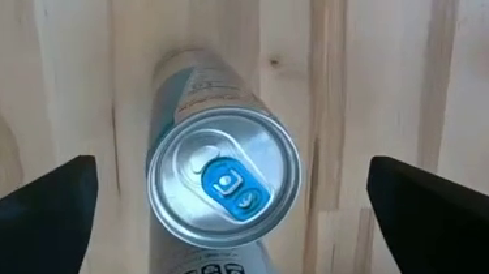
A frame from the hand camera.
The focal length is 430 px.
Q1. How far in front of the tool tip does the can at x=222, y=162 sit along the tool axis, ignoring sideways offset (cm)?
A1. 2.8

